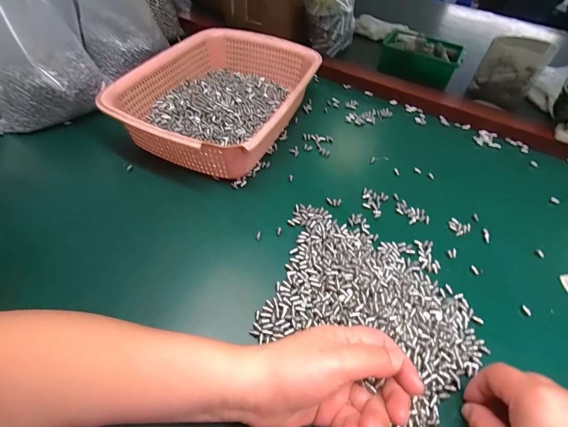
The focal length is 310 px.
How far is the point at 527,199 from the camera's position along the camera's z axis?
0.423 metres

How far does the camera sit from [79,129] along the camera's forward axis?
467 mm

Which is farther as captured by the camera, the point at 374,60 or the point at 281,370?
the point at 374,60

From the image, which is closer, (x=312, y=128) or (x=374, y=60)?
(x=312, y=128)

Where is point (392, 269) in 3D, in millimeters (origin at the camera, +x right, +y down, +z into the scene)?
(116, 59, 331)

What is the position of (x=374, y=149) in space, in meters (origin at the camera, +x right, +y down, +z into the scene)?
(0.137, -0.097, 0.469)

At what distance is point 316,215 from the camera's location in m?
0.376

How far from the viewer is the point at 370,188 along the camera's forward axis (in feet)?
1.350

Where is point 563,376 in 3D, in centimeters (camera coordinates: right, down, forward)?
(25.5, 14.9, 28.4)

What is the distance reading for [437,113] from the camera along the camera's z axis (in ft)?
1.767

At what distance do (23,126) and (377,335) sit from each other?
51.2 centimetres

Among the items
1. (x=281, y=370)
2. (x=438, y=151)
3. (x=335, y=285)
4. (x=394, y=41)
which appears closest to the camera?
(x=281, y=370)

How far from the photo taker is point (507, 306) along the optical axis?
32.2 cm

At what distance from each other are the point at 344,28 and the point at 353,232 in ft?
1.538

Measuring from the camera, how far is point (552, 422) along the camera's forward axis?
7.15 inches

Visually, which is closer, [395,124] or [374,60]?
[395,124]

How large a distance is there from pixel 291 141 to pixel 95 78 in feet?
0.951

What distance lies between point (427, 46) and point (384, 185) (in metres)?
0.355

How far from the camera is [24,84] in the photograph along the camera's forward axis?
38.2 centimetres

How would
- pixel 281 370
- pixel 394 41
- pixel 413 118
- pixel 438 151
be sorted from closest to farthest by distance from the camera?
pixel 281 370, pixel 438 151, pixel 413 118, pixel 394 41

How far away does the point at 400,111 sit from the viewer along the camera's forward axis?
1.773 ft

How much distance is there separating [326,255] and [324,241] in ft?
0.069

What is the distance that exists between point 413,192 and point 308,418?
30.3 cm
